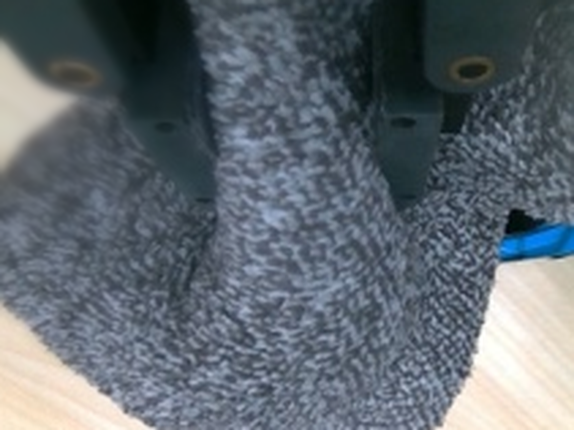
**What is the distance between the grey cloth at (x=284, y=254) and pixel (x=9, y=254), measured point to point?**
5.2 centimeters.

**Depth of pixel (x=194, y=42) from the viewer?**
7.3 centimeters.

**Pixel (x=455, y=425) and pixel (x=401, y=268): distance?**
17.4 centimeters.

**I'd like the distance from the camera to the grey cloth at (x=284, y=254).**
7.9 centimeters.

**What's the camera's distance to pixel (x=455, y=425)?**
23.8 centimeters.

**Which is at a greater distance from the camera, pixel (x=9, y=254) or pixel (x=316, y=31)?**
Pixel (x=9, y=254).

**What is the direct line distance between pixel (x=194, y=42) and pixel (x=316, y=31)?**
1.6 centimeters.

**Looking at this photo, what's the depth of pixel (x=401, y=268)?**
9.1 centimeters.

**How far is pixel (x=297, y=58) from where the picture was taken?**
6.6 centimeters.

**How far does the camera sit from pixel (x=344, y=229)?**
7.9 centimeters.

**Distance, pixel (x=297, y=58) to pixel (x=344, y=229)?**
2.4 centimeters.

